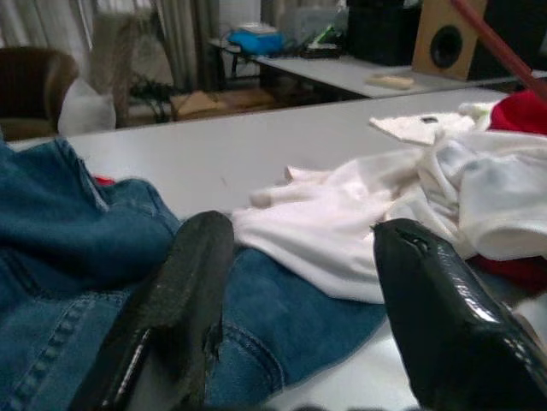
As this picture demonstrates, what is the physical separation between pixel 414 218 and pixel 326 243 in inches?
3.64

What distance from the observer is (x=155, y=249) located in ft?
0.712

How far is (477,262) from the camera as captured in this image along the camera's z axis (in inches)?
11.20

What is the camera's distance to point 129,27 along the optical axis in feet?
3.690

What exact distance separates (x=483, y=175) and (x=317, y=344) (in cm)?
17.8

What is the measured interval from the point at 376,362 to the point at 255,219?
0.124m

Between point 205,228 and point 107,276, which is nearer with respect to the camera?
point 205,228

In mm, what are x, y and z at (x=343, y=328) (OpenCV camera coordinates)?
(43, 79, 227)

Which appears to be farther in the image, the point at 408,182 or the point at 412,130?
the point at 412,130

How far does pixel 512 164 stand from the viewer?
0.861 ft

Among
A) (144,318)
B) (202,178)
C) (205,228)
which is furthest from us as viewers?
(202,178)

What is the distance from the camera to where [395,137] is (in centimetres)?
57.7

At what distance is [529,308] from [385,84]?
77.1 centimetres

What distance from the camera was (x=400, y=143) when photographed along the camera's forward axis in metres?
0.556

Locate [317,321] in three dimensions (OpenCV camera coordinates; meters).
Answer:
(0.026, 0.072, 0.221)

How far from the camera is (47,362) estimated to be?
0.169 meters

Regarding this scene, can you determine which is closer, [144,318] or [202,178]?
[144,318]

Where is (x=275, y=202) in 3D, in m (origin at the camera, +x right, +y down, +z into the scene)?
(-0.001, -0.004, 0.318)

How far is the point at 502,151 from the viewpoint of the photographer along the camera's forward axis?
27.9 cm

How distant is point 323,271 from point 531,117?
282 mm

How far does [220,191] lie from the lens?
0.414 metres

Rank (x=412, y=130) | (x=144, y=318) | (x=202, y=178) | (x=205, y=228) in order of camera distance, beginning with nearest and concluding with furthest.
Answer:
(x=144, y=318), (x=205, y=228), (x=202, y=178), (x=412, y=130)

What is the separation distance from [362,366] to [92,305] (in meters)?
0.162
